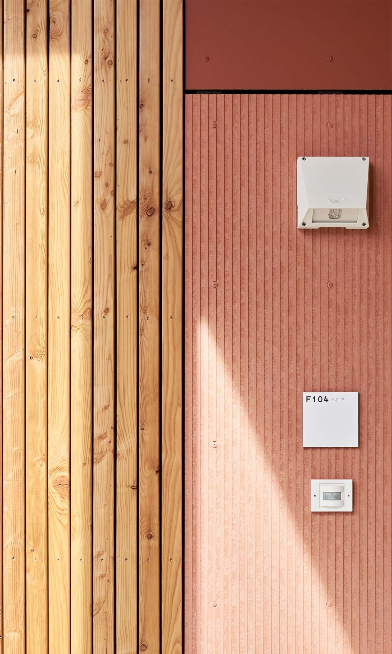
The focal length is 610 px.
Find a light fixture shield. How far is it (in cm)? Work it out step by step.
Pixel: (332, 192)
Edge pixels: (296, 186), (368, 199)
Apparent size = sqrt((368 - 296)**2 + (199 - 186)**2) = 73 px
True size ~ 22.0 cm
Distance = focal length * true size / apparent size = 610 * 22.0 / 73 = 183.8 cm
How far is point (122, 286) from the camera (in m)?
1.896
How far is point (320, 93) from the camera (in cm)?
191.1
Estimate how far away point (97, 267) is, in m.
1.902
